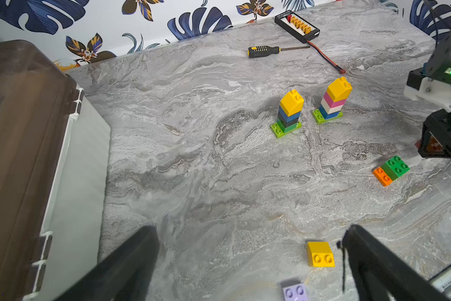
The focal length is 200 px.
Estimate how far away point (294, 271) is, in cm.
31.6
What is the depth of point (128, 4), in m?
0.54
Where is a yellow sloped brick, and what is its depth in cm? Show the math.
Pixel: (320, 253)
Opposite edges: (307, 254), (333, 254)
Size in pixels = 333 - 307 = 26 px
Physical size ≈ 3.8 cm
Depth = focal length * physical size / size in pixels = 200 * 3.8 / 26 = 29.2 cm
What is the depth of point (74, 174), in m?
0.30
